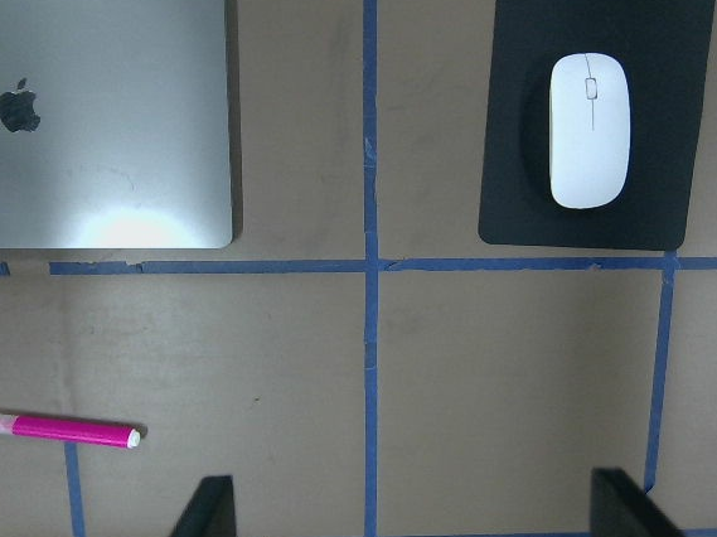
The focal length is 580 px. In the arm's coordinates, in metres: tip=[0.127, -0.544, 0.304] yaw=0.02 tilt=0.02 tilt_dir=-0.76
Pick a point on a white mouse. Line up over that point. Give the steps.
White mouse: at (591, 125)
Where the gripper would land: (376, 305)
Offset right in the image ≈ 0.156 m
Offset up in the image ≈ 0.133 m
Image right, in the arm's axes = (cos(yaw), sin(yaw)) = (cos(0.02), sin(0.02)) = (1.000, 0.020)
Image up, in the arm's axes = (-sin(yaw), cos(yaw)) = (-0.020, 1.000)
Move = offset right × image right + offset up × image up = 0.156 × (1.000, 0.020) + 0.133 × (-0.020, 1.000) = (0.153, 0.136) m
New position = tip + move = (0.127, -0.544) + (0.153, 0.136) = (0.280, -0.408) m
Length of the move = √(0.153² + 0.136²) = 0.205 m
Already lined up (within 0.02 m)? 0.205 ≥ 0.02, so no
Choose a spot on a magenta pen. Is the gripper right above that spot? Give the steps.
Magenta pen: at (48, 427)
Where the gripper would land: (376, 305)
Offset right in the image ≈ -0.264 m
Offset up in the image ≈ -0.095 m
Image right, in the arm's axes = (cos(yaw), sin(yaw)) = (cos(0.02), sin(0.02)) = (1.000, 0.020)
Image up, in the arm's axes = (-sin(yaw), cos(yaw)) = (-0.020, 1.000)
Move = offset right × image right + offset up × image up = -0.264 × (1.000, 0.020) + (-0.095) × (-0.020, 1.000) = (-0.262, -0.100) m
New position = tip + move = (0.127, -0.544) + (-0.262, -0.100) = (-0.135, -0.644) m
Length of the move = √((-0.262)² + (-0.100)²) = 0.280 m
Lined up (within 0.02 m)? 0.280 ≥ 0.02, so no
